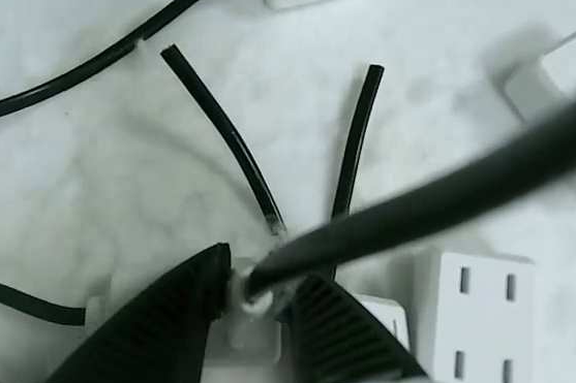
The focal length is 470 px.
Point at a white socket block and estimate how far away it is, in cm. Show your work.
Location: (472, 339)
Endpoints: (412, 342), (532, 345)
Size in pixels = √((532 - 412)² + (345 - 342)²) = 120 px
Real size ≈ 3.1 cm
Distance from the camera = focal length · real size / size in pixels = 470 · 3.1 / 120 = 12.1 cm
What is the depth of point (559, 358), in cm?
14.1
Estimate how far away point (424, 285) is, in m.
0.131
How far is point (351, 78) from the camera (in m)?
0.164
